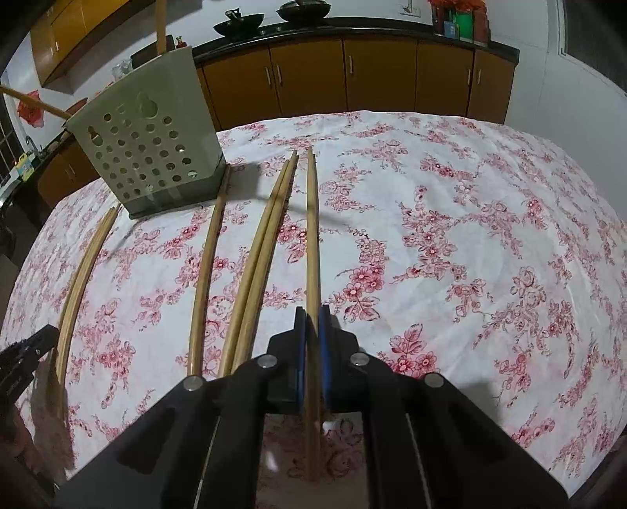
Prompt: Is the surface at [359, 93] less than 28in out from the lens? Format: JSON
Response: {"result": false}

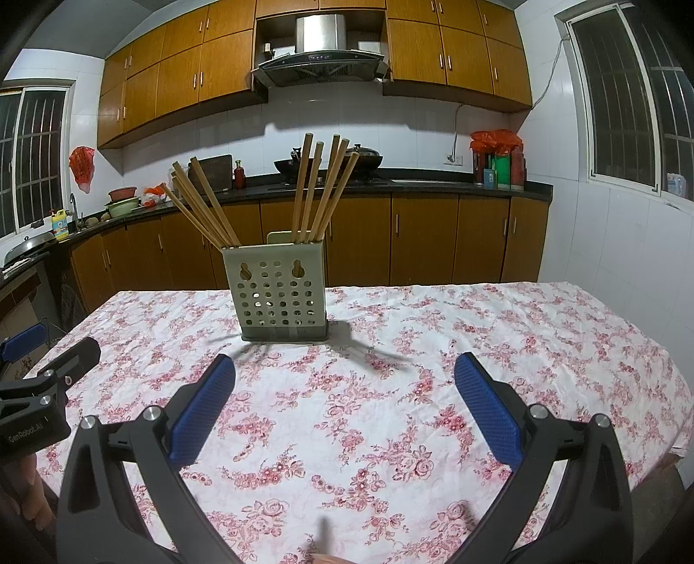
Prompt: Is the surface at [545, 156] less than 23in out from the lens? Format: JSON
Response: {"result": false}

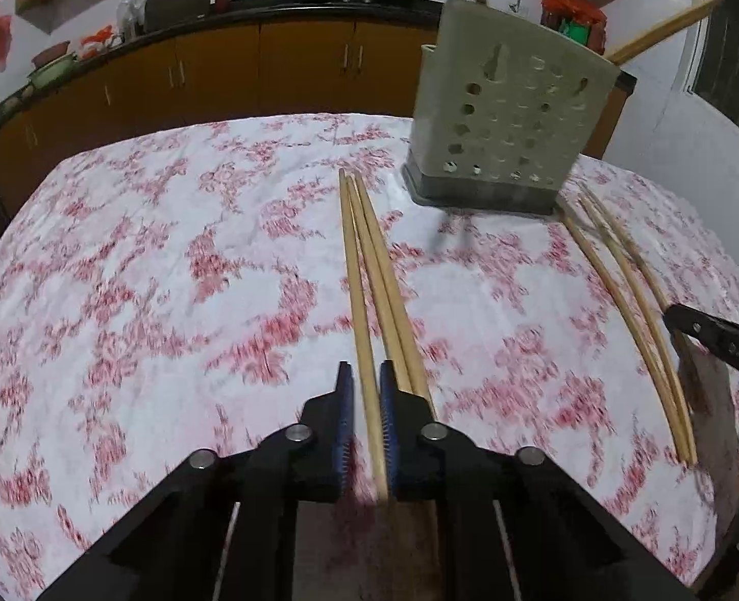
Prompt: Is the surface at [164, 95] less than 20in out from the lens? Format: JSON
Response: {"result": false}

